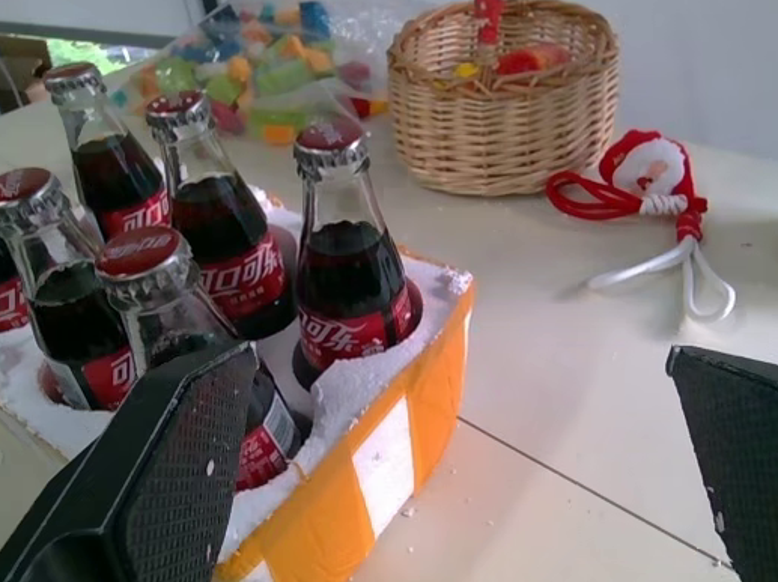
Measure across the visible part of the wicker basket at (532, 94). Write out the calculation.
True size ≈ 18.6 cm
Opposite edges: (391, 106), (618, 88)
Apparent size = √((618 - 391)² + (106 - 88)²) = 228 px
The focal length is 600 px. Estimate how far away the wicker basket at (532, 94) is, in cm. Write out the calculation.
Depth = focal length × true size / apparent size = 600 × 18.6 / 228 = 48.9 cm
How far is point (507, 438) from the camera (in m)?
0.33
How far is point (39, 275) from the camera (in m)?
0.22
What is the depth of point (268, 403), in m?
0.21
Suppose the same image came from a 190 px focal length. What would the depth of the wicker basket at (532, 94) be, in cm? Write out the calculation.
Depth = focal length × true size / apparent size = 190 × 18.6 / 228 = 15.5 cm
